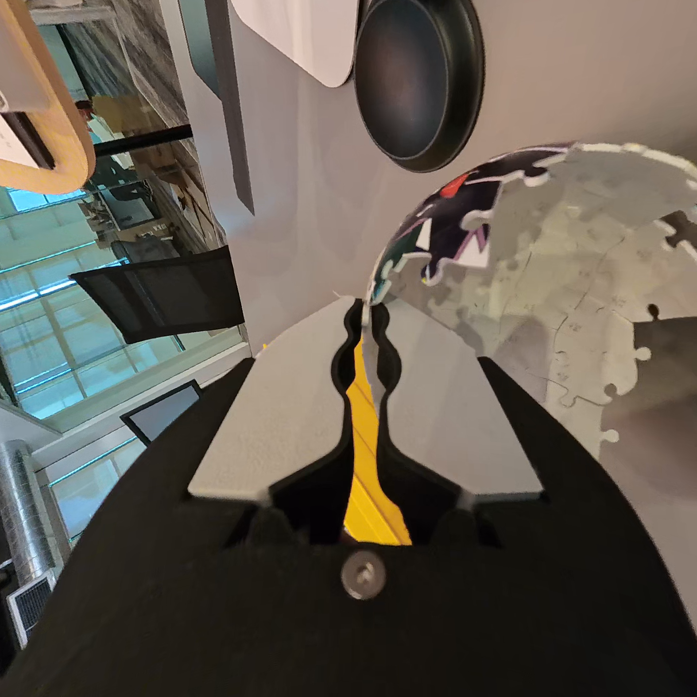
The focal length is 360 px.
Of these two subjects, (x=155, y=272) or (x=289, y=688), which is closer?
(x=289, y=688)

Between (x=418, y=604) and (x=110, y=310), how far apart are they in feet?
4.388

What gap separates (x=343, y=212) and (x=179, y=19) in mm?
310

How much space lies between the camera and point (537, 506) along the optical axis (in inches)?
2.41

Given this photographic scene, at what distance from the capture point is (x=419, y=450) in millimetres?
71

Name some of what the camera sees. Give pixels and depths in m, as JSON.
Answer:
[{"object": "black round dish", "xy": [417, 67], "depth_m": 0.162}, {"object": "half-built puzzle ball", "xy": [553, 269], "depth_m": 0.155}, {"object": "table", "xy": [631, 39], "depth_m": 0.107}]

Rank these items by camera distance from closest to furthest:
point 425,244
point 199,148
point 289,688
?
point 289,688 < point 425,244 < point 199,148

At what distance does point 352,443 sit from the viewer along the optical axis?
7.9 cm

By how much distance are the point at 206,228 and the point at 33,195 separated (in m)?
3.040

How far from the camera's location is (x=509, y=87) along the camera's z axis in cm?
14.5

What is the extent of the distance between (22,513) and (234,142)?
4.833 m

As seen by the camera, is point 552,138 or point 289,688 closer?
point 289,688

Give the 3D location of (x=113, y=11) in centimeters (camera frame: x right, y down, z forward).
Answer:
(-186.7, -270.1, 278.6)

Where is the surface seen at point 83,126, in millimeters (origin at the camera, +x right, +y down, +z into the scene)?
(-145, -124, 198)

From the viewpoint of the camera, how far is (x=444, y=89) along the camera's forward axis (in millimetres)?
157

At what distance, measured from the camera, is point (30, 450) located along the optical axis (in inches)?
169.56

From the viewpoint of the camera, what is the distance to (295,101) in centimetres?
27.9

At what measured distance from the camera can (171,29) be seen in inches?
15.99
